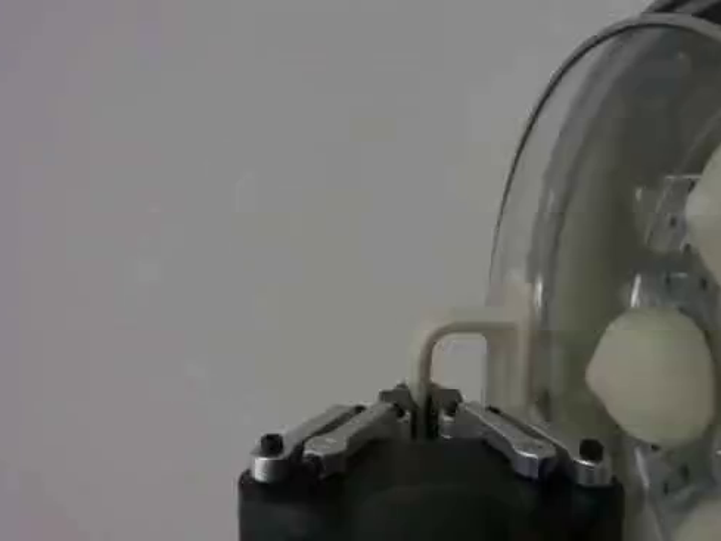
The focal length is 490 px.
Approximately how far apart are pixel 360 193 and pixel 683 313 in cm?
30.5

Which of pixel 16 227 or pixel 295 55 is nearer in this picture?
pixel 295 55

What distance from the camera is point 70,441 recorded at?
55.5 cm

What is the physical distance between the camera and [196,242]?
0.497 meters

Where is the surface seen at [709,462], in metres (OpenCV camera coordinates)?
(0.179, 0.098, 0.235)

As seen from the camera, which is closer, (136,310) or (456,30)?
(456,30)

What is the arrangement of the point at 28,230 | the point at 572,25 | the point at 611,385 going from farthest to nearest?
1. the point at 28,230
2. the point at 572,25
3. the point at 611,385

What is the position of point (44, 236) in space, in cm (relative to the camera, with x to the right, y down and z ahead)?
(-31.3, -3.4, 50.5)

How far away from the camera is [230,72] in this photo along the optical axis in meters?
0.456

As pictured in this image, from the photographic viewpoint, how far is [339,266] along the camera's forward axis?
1.639 feet

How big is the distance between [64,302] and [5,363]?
0.319 feet

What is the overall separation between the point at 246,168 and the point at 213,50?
10.8cm

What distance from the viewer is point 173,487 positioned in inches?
22.31

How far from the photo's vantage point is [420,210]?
483 millimetres

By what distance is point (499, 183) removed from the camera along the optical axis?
0.473 metres

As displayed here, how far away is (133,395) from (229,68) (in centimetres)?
35.5

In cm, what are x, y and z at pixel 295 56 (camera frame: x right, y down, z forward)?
(-5.8, -19.6, 45.0)

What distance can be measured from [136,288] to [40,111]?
0.609ft

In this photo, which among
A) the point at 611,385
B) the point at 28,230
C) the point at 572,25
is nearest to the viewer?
the point at 611,385

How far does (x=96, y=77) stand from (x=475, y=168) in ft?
1.196

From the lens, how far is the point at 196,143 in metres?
0.473

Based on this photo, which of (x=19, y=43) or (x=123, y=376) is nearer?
(x=19, y=43)

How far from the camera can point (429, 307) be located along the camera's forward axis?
508mm
